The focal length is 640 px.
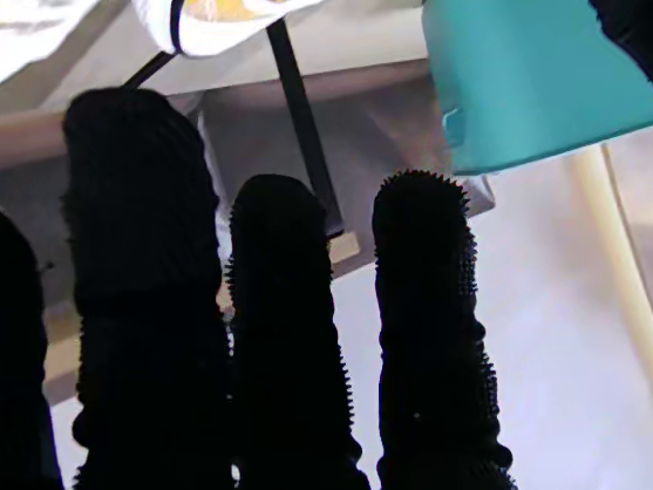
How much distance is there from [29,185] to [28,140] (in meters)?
0.037

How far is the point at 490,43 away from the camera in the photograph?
43.9 cm

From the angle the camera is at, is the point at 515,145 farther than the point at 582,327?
No

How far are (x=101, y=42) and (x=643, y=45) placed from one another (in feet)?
0.899

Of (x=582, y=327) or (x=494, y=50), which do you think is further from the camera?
(x=582, y=327)

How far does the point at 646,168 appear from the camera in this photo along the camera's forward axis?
45.15 inches

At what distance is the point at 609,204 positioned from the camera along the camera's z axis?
1.065 m

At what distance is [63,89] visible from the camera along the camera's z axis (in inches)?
16.26

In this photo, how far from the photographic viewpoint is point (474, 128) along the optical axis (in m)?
0.462

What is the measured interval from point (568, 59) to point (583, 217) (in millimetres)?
614

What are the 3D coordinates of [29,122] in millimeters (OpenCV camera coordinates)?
(-222, -92, 456)

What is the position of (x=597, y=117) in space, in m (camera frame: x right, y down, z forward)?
(0.175, -0.084, 0.444)

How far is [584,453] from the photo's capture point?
0.866 m

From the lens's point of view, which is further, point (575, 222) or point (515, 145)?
point (575, 222)

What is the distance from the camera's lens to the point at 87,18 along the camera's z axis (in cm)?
31.4

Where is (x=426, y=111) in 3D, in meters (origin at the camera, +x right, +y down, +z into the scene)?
(0.119, -0.165, 0.810)

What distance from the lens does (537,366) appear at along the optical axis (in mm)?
844

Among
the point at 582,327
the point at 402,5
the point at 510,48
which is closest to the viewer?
the point at 510,48

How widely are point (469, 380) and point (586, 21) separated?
39.0cm

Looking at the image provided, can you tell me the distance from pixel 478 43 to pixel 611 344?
0.670 m

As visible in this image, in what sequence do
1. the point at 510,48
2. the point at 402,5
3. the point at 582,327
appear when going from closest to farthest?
the point at 510,48, the point at 402,5, the point at 582,327

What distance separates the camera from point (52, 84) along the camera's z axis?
399 millimetres

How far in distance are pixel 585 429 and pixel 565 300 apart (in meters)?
0.169
